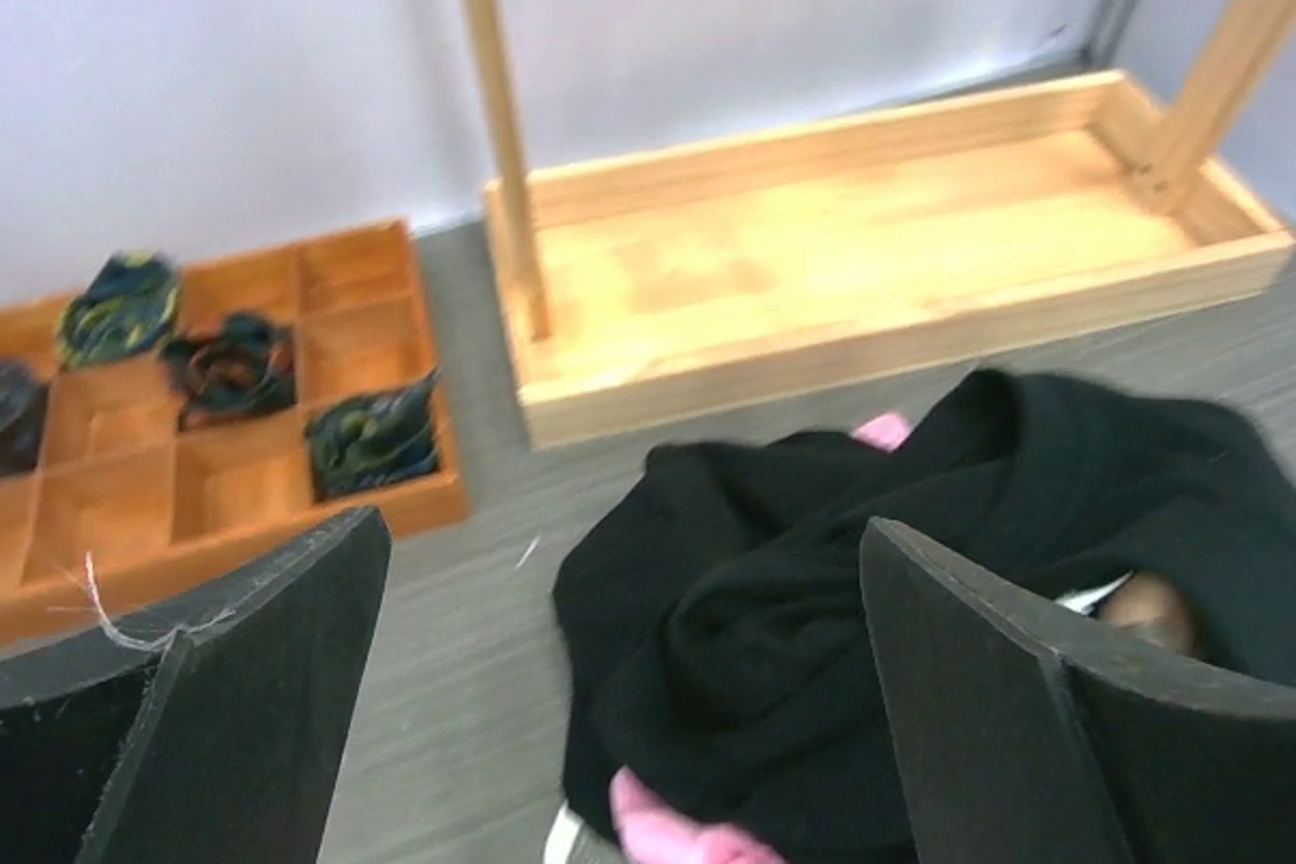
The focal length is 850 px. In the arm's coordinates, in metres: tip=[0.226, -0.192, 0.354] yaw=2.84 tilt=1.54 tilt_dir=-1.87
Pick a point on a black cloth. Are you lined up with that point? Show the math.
Black cloth: at (708, 605)
Going straight down, the gripper lands at: (648, 800)
Offset right in the picture ≈ 0.021 m
Offset up in the picture ≈ 0.056 m
Picture right, in the arm's axes = (cos(yaw), sin(yaw)) = (cos(2.84), sin(2.84)) = (-0.955, 0.297)
Picture up, in the arm's axes = (-sin(yaw), cos(yaw)) = (-0.297, -0.955)
Move = offset right × picture right + offset up × picture up = 0.021 × (-0.955, 0.297) + 0.056 × (-0.297, -0.955) = (-0.037, -0.047) m
Target = tip + move = (0.226, -0.192) + (-0.037, -0.047) = (0.189, -0.239) m
Distance to move = √((-0.037)² + (-0.047)²) = 0.060 m
Lined up (within 0.02 m)? 0.060 ≥ 0.02, so no
